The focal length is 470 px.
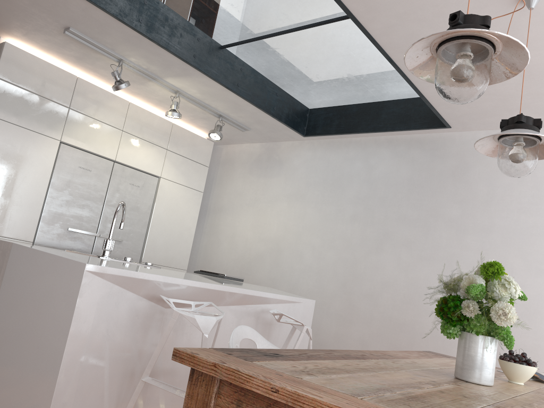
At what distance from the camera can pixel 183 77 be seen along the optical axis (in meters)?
4.02

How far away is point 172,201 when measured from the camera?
5.16m

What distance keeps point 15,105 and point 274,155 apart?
2591mm

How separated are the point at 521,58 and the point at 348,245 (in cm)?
312

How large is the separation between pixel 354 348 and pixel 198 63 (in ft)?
9.07

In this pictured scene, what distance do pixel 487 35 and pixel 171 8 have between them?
2.72 meters

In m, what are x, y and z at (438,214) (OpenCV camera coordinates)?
(1.41, 0.09, 4.00)

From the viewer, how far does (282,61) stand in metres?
4.04

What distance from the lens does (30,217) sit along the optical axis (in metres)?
3.99

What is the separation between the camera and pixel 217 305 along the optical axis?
3.16 m

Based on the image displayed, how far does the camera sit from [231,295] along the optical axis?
319 centimetres

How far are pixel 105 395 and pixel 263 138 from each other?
3.39 metres

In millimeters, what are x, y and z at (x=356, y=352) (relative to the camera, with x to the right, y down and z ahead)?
(343, 605, 1921)

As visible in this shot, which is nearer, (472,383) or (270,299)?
(472,383)

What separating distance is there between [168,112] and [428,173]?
2.38m

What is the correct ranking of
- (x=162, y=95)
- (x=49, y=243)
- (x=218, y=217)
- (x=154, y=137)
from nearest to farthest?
1. (x=49, y=243)
2. (x=162, y=95)
3. (x=154, y=137)
4. (x=218, y=217)

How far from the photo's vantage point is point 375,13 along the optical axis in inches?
103

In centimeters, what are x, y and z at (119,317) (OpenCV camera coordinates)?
(-83, 62, 256)

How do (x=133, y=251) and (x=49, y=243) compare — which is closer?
(x=49, y=243)

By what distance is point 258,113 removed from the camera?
4.53 metres

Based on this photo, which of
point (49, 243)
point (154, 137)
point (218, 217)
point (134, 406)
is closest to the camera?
point (134, 406)

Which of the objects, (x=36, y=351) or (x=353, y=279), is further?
(x=353, y=279)

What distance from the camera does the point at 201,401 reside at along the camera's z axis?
119 cm
